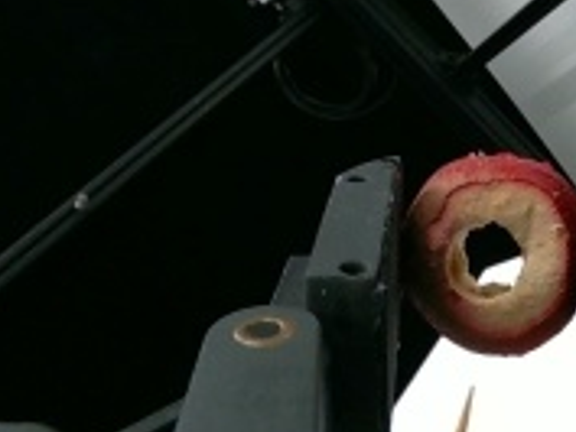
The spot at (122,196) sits 1.3 m from the camera.
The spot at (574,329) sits 0.4 m from the camera.
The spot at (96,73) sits 1.3 m from the camera.
